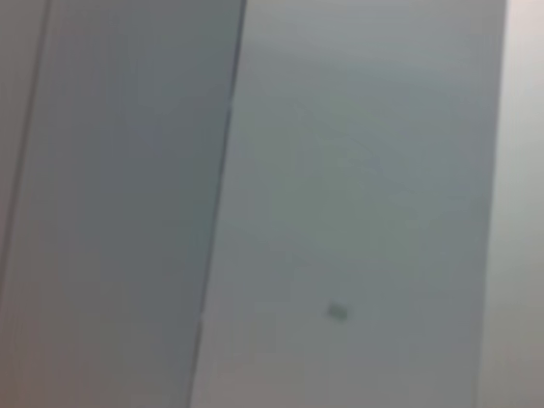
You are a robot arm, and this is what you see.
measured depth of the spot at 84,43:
564 mm
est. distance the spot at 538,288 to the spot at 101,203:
1969 mm
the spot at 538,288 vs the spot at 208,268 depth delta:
1288 mm
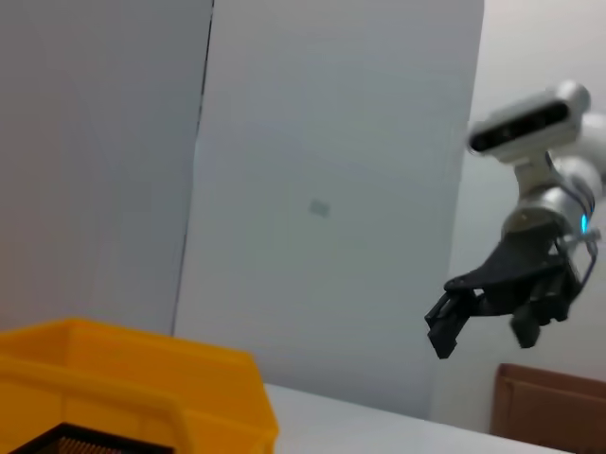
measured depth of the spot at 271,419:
498 mm
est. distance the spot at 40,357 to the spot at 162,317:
348 mm
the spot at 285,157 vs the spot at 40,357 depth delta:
375 mm
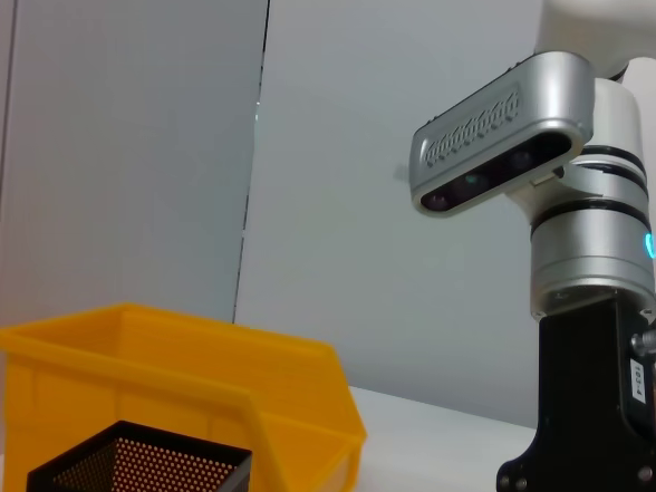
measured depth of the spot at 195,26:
702 mm
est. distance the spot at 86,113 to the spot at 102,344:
192 mm
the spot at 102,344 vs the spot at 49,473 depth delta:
238 mm
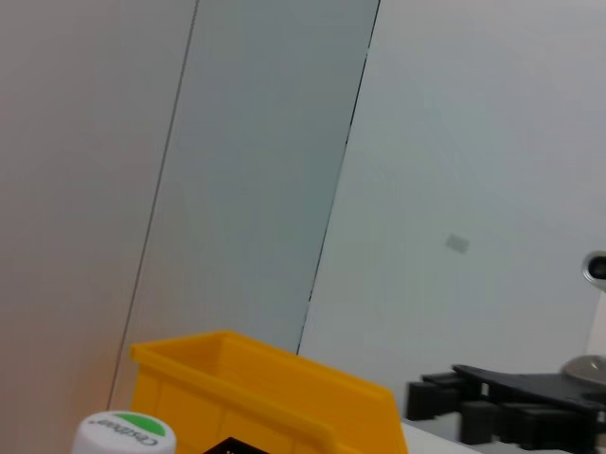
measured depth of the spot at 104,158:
475 mm
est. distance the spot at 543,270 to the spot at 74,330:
640 mm
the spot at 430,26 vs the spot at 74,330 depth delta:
398 mm
